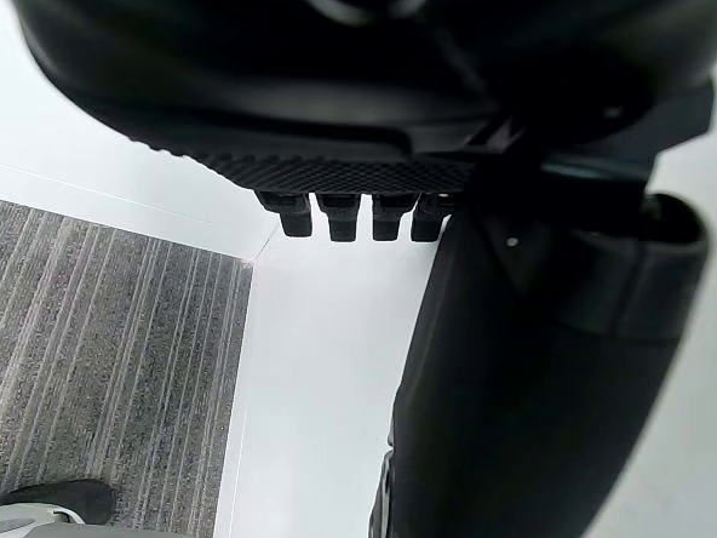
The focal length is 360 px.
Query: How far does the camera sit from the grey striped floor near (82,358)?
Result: 19.8 inches
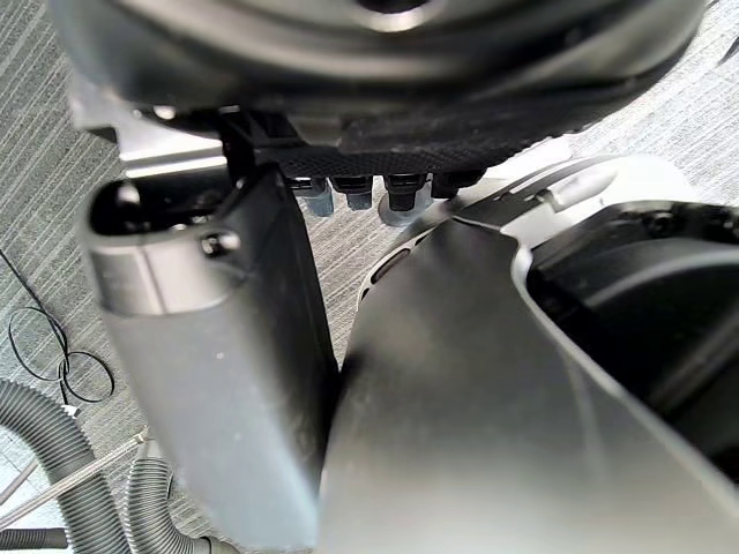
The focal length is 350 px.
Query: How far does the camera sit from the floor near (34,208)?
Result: 30.4 inches
